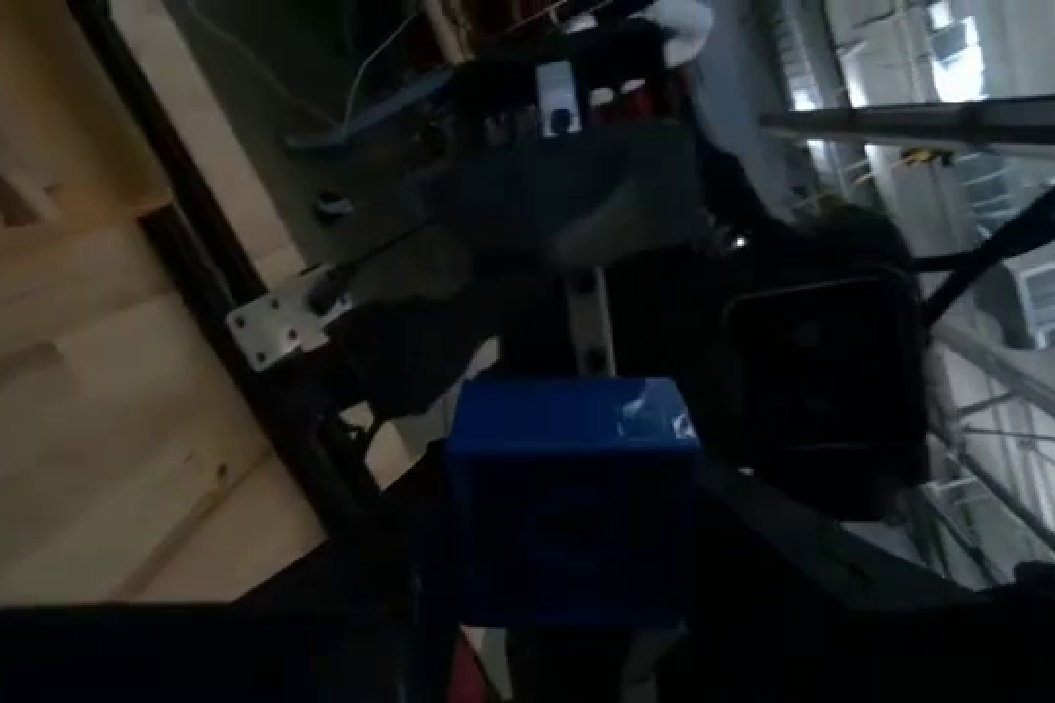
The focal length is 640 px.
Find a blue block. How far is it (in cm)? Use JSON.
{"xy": [575, 452], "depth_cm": 8.3}
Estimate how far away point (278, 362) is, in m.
0.509
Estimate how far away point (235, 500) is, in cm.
44.6
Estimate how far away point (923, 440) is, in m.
0.160
